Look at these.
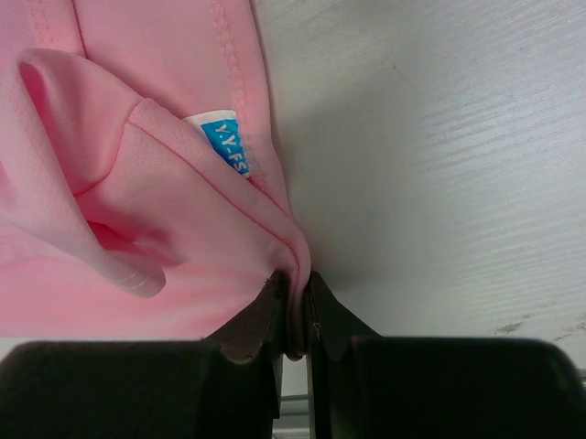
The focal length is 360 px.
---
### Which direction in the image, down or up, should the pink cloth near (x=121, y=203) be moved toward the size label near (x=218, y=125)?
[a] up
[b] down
a

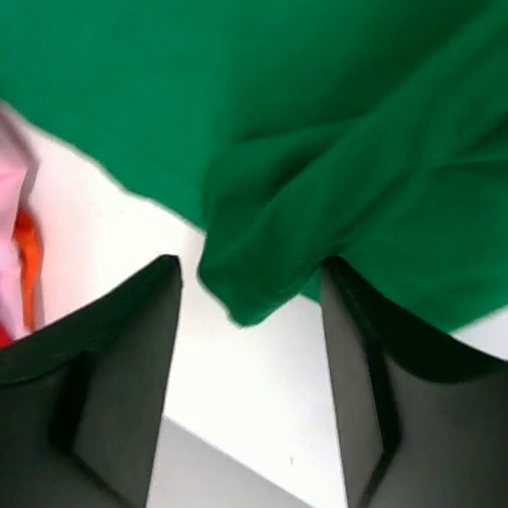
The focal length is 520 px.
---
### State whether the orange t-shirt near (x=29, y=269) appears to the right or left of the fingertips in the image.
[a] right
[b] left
b

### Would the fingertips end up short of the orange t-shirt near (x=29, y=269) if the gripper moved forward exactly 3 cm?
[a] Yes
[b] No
a

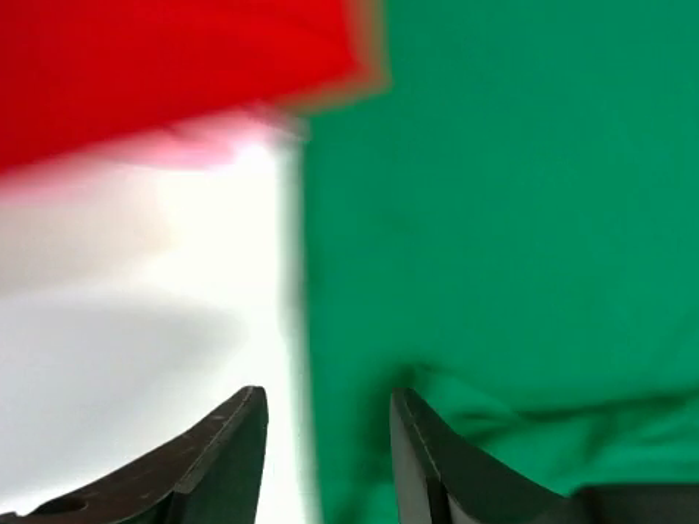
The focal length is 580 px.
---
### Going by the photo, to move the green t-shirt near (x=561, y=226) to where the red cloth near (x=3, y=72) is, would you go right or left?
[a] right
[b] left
b

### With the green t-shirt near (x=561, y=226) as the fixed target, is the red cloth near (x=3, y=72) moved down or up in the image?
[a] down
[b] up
a

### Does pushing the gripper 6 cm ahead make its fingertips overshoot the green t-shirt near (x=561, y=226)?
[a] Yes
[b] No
b

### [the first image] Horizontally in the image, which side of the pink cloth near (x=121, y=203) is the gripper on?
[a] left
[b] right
b

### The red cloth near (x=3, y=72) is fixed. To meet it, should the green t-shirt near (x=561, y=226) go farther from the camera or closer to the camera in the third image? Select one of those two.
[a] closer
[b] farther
a

